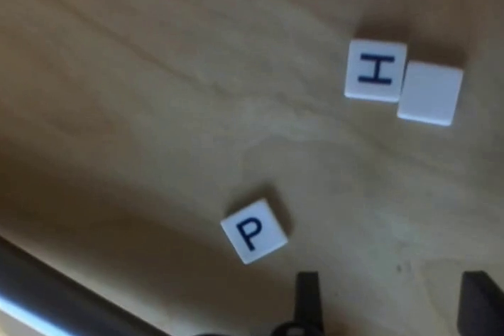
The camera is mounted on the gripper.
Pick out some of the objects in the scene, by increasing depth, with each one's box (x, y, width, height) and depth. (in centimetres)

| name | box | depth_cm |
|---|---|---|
| blank white tile | [344, 39, 63, 63] | 17.3 |
| blank white tile | [398, 61, 66, 65] | 17.4 |
| blank white tile | [221, 200, 66, 64] | 19.0 |

